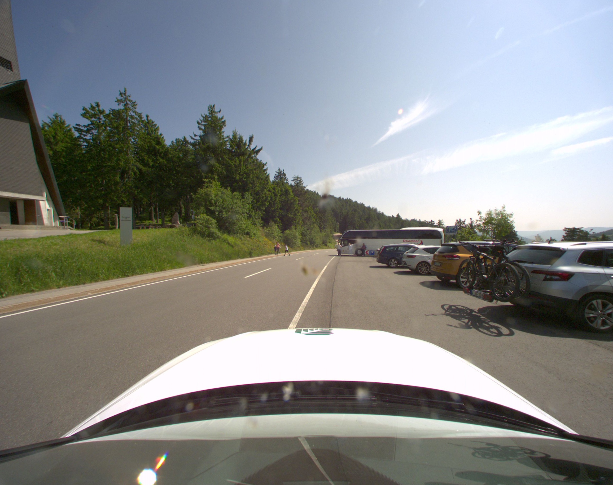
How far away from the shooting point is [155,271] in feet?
43.9

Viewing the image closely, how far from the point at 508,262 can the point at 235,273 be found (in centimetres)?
1090

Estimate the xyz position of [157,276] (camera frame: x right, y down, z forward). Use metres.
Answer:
(-7.22, 1.62, 10.83)

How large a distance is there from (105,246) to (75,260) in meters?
2.17

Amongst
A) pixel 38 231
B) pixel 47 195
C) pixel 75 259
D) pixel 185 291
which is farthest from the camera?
pixel 47 195

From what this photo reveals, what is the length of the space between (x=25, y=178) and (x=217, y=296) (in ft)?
95.3

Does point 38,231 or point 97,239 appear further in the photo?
point 38,231

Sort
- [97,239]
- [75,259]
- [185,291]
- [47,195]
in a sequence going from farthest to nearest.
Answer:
[47,195] > [97,239] > [75,259] > [185,291]

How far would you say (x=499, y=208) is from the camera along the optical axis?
1774cm

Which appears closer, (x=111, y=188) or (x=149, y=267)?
(x=149, y=267)

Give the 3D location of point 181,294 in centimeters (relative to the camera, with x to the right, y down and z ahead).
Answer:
(-405, 164, 716)

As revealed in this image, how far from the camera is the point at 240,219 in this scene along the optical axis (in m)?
29.4

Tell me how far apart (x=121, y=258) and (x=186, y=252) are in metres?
5.80

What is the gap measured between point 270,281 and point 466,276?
6.57 metres

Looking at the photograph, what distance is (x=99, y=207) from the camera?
37.1m

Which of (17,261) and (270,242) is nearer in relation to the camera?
(17,261)

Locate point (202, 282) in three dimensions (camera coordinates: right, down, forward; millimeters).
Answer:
(-4355, 1639, 9224)

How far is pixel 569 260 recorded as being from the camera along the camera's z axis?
4.22m

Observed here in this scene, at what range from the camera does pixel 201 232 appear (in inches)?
918

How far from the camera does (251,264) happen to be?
17483 mm

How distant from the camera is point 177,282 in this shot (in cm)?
956

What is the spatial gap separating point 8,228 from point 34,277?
18.4 meters

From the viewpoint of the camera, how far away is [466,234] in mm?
32868
